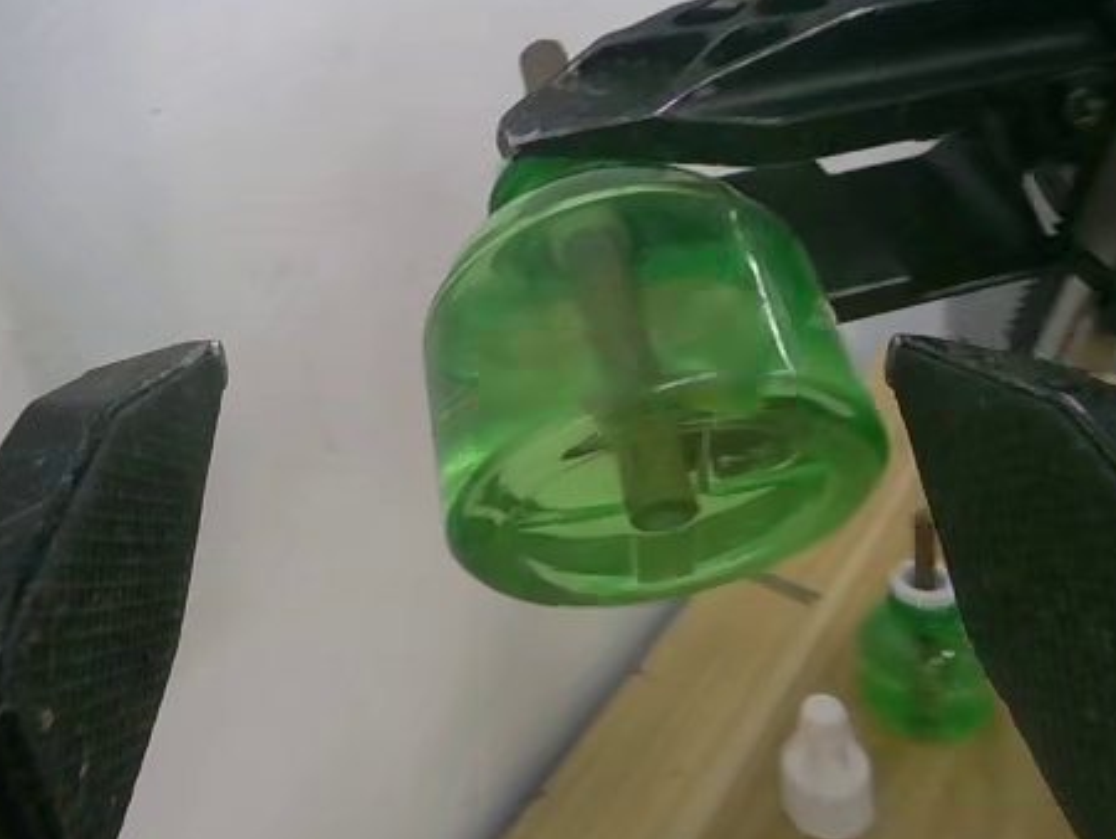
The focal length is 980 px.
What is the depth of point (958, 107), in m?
0.11
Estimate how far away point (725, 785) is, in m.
0.32
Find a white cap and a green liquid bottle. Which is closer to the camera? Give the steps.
White cap: at (829, 778), depth ≈ 29.2 cm
Green liquid bottle: at (641, 390), depth ≈ 9.5 cm
Comparison: 9.5 < 29.2
Closer: green liquid bottle
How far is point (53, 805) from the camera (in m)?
0.06
